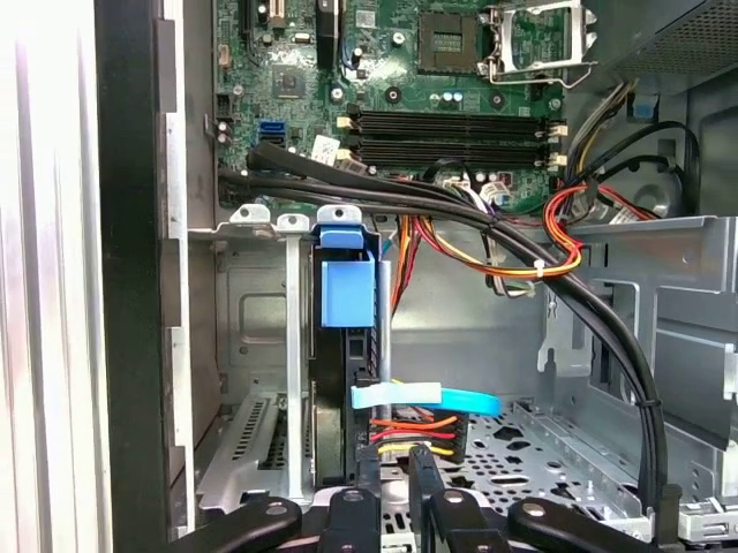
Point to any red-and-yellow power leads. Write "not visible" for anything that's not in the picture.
(x=411, y=429)
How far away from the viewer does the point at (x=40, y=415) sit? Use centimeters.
It's about 32.3 cm away.
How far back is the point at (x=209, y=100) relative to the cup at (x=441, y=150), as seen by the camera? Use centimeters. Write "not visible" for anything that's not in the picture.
not visible
